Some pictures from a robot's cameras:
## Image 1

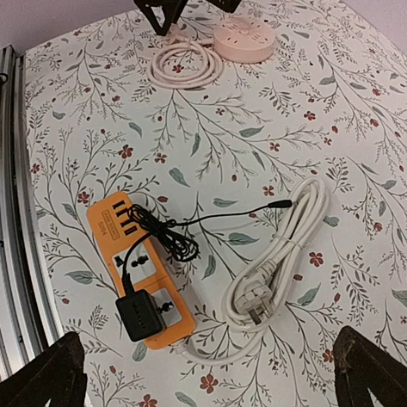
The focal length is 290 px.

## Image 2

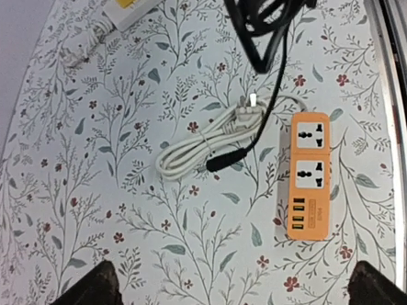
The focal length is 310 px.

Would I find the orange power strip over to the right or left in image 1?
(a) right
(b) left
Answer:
b
